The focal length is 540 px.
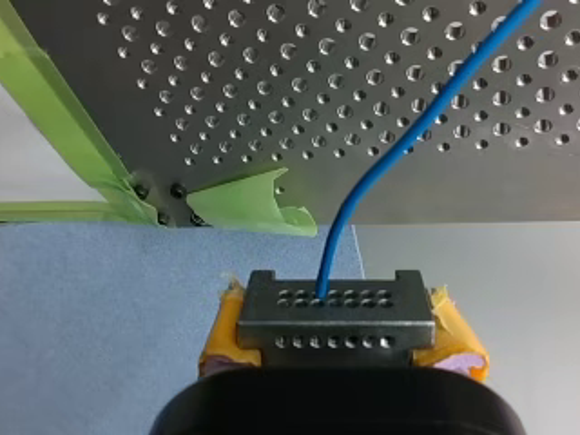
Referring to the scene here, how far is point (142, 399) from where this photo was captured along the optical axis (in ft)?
1.980

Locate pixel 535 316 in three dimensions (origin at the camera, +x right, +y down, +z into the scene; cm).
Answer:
(22.8, 9.2, 49.2)

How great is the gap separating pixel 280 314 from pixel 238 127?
229 millimetres

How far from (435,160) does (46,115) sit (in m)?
0.241

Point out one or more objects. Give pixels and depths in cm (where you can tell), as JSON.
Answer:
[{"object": "blue mat", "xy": [75, 290], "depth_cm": 52.6}, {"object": "blue cable", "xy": [444, 89]}]

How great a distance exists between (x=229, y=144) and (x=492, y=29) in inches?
6.59

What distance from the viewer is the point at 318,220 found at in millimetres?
379

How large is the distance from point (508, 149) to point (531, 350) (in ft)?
1.100

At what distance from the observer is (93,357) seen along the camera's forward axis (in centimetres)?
57.7

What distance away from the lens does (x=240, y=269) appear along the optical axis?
488 millimetres

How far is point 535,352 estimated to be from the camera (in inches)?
21.56

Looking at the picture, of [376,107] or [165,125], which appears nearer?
[376,107]

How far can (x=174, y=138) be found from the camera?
349 mm

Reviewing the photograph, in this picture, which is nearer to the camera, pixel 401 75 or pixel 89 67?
pixel 401 75

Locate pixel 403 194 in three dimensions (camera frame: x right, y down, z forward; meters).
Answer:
(0.071, -0.014, 0.340)

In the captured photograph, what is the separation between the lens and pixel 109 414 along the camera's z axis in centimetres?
62.2

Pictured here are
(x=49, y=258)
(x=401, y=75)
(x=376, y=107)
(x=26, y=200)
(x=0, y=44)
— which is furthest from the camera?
(x=49, y=258)

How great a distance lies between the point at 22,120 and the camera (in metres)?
0.364
